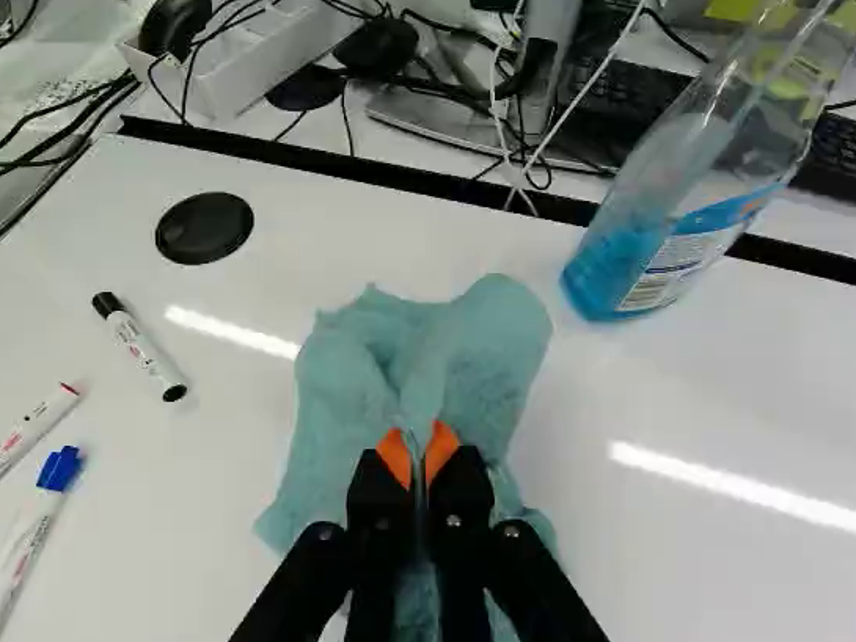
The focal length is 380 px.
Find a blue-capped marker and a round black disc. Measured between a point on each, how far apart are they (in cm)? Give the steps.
Blue-capped marker: at (8, 589), depth ~ 20.5 cm
Round black disc: at (206, 225), depth ~ 33.6 cm
Offset in the image plane ~ 26.1 cm
Depth offset = 33.6 - 20.5 = 13.1 cm
Distance = sqrt(offset in the image plane**2 + depth offset**2) = sqrt(26.1**2 + 13.1**2) = 29.2 cm
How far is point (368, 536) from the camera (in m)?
0.120
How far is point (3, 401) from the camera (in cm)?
26.5
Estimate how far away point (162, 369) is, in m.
0.266
